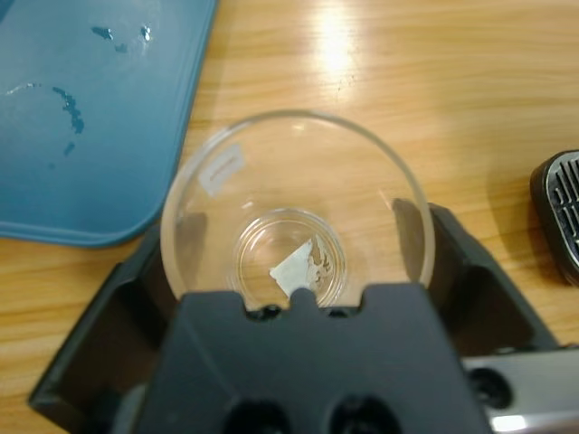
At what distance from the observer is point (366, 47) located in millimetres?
198

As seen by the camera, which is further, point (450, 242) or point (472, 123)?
point (472, 123)

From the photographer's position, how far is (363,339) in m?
0.048

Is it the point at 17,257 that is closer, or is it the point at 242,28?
the point at 17,257

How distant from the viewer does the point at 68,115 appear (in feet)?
0.520

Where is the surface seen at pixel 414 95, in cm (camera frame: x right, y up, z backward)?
(8.5, 9.9, -19.1)

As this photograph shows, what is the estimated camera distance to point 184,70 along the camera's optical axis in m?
0.173

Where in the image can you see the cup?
[293, 181]

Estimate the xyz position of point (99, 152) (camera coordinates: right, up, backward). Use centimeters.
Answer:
(-11.3, 4.7, -15.4)

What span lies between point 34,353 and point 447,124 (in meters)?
0.276

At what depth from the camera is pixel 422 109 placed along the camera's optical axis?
188 millimetres

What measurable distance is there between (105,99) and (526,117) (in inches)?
11.37

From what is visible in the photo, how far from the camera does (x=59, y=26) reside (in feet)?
0.571

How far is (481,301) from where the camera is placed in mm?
76

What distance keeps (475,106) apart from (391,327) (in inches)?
8.38

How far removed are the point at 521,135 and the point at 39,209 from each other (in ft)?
1.017

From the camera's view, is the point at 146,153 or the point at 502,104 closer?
the point at 146,153

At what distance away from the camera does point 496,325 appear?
0.071 m
